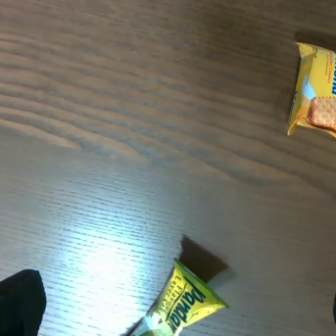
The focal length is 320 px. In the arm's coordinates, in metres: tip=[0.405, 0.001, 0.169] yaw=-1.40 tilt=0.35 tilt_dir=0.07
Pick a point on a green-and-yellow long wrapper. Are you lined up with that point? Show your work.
Green-and-yellow long wrapper: at (180, 312)
Spot straight below the gripper: (178, 194)
Gap right in the image ≈ 0.002 m
Gap up in the image ≈ -0.089 m
Image right, in the arm's axes = (cos(yaw), sin(yaw)) = (cos(-1.40), sin(-1.40)) = (0.170, -0.985)
Image up, in the arm's axes = (-sin(yaw), cos(yaw)) = (0.985, 0.170)
Move = gap right × image right + gap up × image up = 0.002 × (0.170, -0.985) + (-0.089) × (0.985, 0.170) = (-0.087, -0.017) m
Goal = tip + move = (0.405, 0.001) + (-0.087, -0.017) = (0.318, -0.016) m
Distance to move = √((-0.087)² + (-0.017)²) = 0.089 m
Lined up (within 0.02 m)? 0.089 ≥ 0.02, so no
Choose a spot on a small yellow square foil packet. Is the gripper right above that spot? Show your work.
Small yellow square foil packet: at (332, 90)
Spot straight below the gripper: (178, 194)
Gap right in the image ≈ 0.114 m
Gap up in the image ≈ 0.083 m
Image right, in the arm's axes = (cos(yaw), sin(yaw)) = (cos(-1.40), sin(-1.40)) = (0.170, -0.985)
Image up, in the arm's axes = (-sin(yaw), cos(yaw)) = (0.985, 0.170)
Move = gap right × image right + gap up × image up = 0.114 × (0.170, -0.985) + 0.083 × (0.985, 0.170) = (0.101, -0.098) m
Goal = tip + move = (0.405, 0.001) + (0.101, -0.098) = (0.506, -0.097) m
Distance to move = √(0.101² + (-0.098)²) = 0.141 m
Lined up (within 0.02 m)? 0.141 ≥ 0.02, so no
